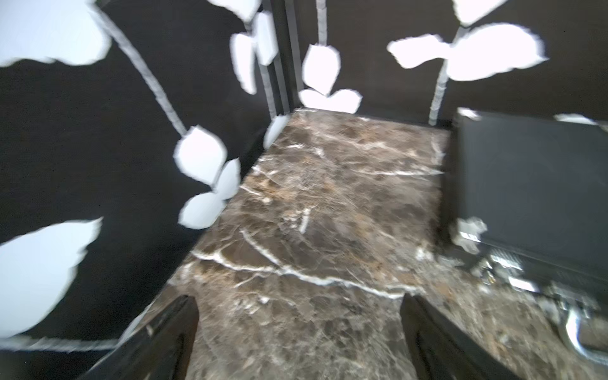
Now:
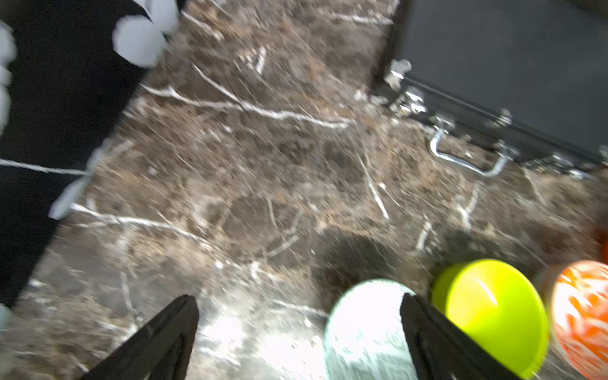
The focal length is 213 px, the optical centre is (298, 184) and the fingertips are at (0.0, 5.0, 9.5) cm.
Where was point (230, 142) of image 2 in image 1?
[264, 318]
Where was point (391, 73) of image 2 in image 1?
[461, 235]
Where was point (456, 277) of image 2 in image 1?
out of view
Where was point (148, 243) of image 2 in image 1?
out of view
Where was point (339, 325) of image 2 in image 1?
out of view
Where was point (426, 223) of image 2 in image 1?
out of view
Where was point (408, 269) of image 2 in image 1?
out of view
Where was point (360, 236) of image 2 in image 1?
out of view
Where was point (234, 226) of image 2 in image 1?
out of view
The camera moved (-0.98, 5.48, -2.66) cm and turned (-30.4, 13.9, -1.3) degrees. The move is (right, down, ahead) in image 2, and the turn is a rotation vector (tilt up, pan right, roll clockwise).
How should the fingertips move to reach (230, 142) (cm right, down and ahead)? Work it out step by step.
Same point in image 1: (264, 318)
Lens distortion: small, but non-square pixels can throw off triangulation
Depth by eye ≈ 28.2 cm
Right of the camera ≈ -9.1 cm
Down from the camera ≈ -5.2 cm
From the fingertips = (right, down, depth) − fingertips = (-9.1, -5.2, 28.2) − (0.0, 5.0, 9.5) = (-9.1, -10.2, 18.7) cm
Would the fingertips close on that exact spot? no
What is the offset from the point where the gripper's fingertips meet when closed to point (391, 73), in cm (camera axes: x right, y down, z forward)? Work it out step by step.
Same point in image 1: (461, 235)
Lens distortion: small, but non-square pixels can throw off triangulation
Depth by eye ≈ 25.3 cm
Right of the camera ≈ 11.1 cm
Down from the camera ≈ -12.3 cm
From the fingertips = (right, down, depth) − fingertips = (11.1, -12.3, 25.3) − (0.0, 5.0, 9.5) = (11.1, -17.3, 15.8) cm
Would the fingertips close on that exact spot? no
